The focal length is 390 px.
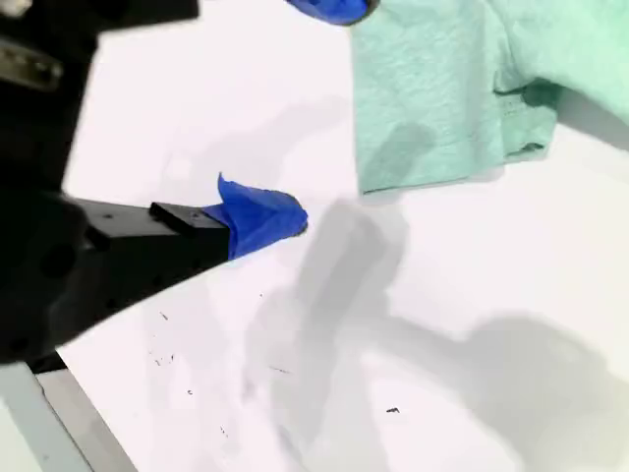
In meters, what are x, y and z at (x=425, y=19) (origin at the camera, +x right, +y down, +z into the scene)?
(0.032, -0.067, 0.115)

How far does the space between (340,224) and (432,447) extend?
80 millimetres

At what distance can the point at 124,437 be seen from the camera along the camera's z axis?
0.23 metres

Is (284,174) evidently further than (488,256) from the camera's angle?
Yes

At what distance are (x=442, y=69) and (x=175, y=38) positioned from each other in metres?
0.14

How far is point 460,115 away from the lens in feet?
0.37

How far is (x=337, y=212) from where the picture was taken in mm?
145

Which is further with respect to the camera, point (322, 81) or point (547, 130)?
point (322, 81)

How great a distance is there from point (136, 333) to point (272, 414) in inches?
4.24

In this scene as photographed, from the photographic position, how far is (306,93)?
15.0cm

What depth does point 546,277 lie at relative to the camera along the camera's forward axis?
4.12 inches

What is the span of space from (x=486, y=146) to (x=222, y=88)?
122 mm

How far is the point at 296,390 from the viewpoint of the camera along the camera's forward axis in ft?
0.51

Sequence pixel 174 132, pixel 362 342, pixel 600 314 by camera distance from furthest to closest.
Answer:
pixel 174 132
pixel 362 342
pixel 600 314

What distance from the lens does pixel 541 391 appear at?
0.10 metres

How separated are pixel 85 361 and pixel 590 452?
278mm

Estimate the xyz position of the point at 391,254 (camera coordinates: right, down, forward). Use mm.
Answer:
(25, 4, 132)

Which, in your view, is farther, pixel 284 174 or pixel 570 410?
pixel 284 174

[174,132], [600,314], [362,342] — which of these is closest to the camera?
[600,314]

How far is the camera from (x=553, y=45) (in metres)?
0.09

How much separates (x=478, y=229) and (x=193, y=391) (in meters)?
0.16

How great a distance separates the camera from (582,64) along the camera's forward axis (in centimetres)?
9.1

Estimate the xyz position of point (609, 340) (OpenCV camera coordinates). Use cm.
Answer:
(7.3, 2.5, 9.6)
